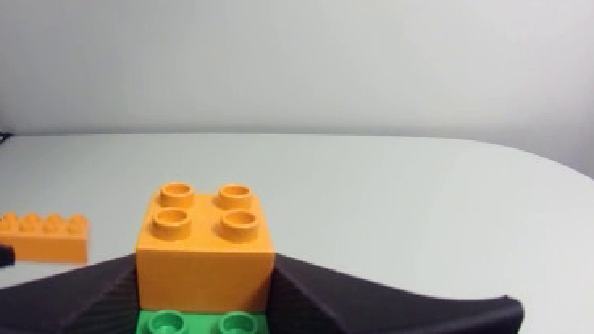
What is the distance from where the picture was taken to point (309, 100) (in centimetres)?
67.2

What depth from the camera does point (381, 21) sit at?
56.6cm

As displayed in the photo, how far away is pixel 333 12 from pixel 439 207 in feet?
1.132

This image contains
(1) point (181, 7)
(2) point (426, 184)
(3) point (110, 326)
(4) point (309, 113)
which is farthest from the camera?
(4) point (309, 113)

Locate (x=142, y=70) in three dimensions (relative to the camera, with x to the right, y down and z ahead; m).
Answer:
(-0.304, -0.198, 0.674)

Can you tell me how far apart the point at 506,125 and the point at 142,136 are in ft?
2.462

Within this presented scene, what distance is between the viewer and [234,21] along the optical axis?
59.7 centimetres

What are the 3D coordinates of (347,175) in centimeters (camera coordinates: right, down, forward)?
(8.1, 1.3, 58.2)

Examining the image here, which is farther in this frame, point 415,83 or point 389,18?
point 415,83

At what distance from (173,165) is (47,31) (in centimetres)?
43.7

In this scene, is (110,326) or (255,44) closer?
(110,326)

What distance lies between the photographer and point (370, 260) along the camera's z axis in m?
0.437

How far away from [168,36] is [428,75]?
18.82 inches

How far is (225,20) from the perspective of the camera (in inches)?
23.53

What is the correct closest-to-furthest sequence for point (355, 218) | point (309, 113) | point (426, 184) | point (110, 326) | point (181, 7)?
1. point (110, 326)
2. point (355, 218)
3. point (426, 184)
4. point (181, 7)
5. point (309, 113)

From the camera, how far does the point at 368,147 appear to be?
64.1 centimetres

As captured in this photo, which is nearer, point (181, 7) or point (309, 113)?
point (181, 7)

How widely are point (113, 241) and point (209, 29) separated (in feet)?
1.303

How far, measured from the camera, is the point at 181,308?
0.286 feet

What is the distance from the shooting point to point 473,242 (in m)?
0.442

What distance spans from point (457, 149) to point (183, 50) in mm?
534

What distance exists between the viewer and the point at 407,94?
636 mm

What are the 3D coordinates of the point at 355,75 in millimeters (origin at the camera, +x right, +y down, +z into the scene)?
(108, -158, 628)
